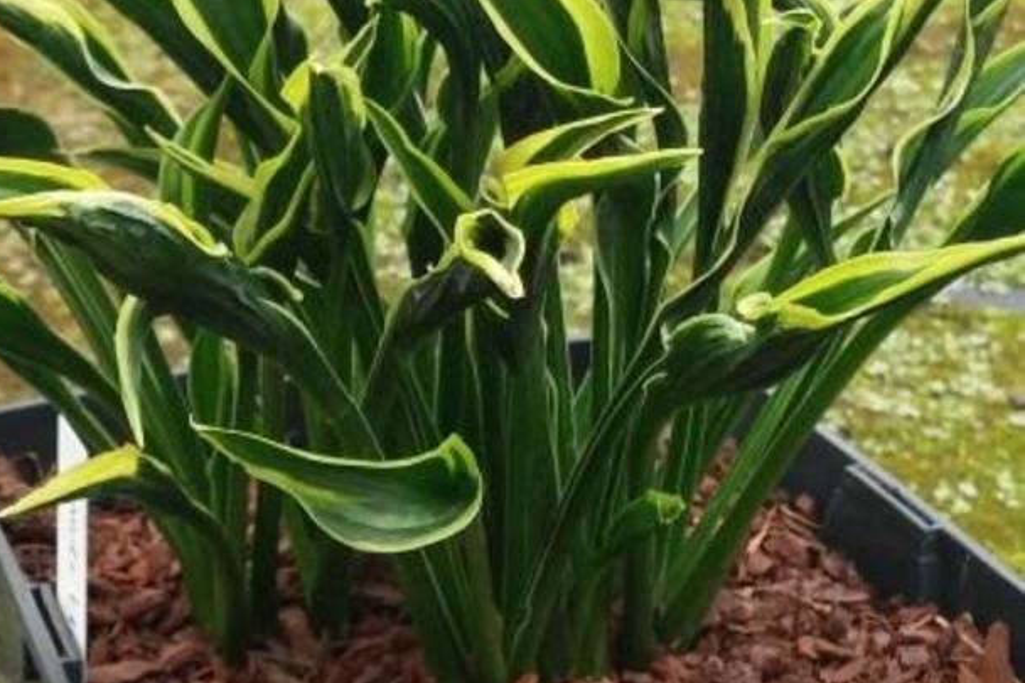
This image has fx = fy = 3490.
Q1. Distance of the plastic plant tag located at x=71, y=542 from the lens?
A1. I'd estimate 118.3 cm.

